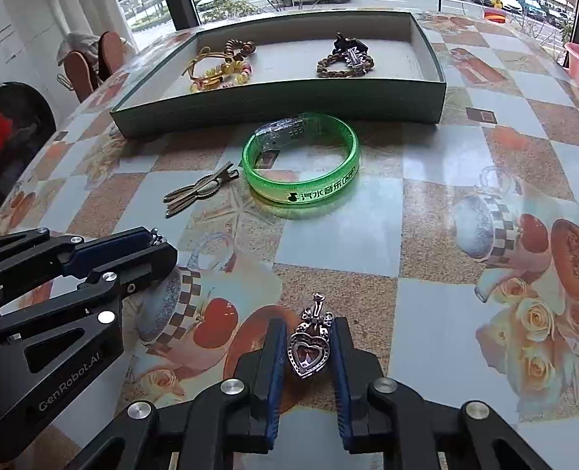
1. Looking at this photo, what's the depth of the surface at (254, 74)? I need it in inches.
about 11.1 in
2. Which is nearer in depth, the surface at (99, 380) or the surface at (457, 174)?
the surface at (99, 380)
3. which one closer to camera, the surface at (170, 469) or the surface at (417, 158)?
the surface at (170, 469)
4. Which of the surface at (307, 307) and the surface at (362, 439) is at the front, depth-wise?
the surface at (362, 439)
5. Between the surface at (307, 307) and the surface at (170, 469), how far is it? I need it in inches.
about 3.9 in
